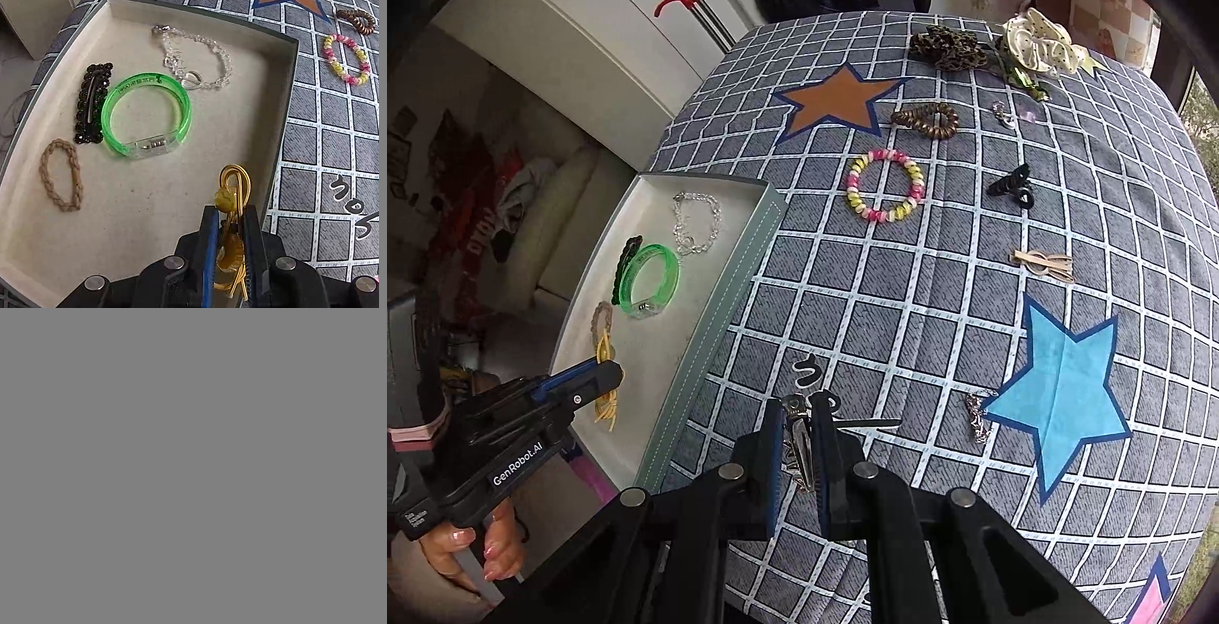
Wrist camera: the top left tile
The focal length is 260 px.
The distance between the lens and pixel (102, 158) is 21.0 centimetres.
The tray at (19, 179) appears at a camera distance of 20.0 centimetres.
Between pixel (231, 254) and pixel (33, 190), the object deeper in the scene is pixel (33, 190).
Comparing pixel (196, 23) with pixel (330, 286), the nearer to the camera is pixel (330, 286).
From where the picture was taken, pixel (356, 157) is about 21.4 centimetres away.
